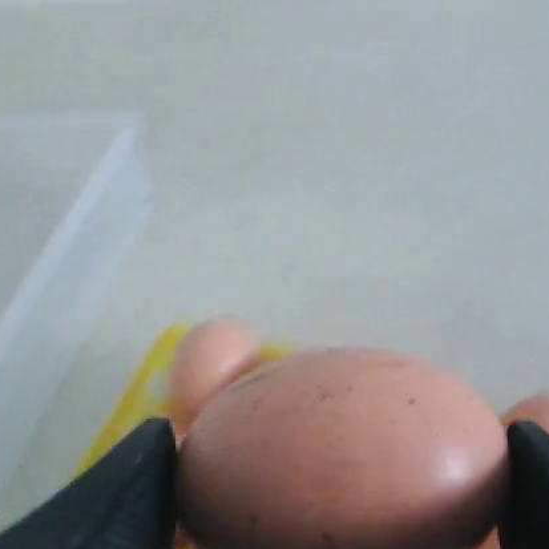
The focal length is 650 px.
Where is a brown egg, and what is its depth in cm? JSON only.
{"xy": [340, 477], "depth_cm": 9.3}
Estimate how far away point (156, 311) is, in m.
0.388
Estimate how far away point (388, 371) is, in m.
0.106
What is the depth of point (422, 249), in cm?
37.7
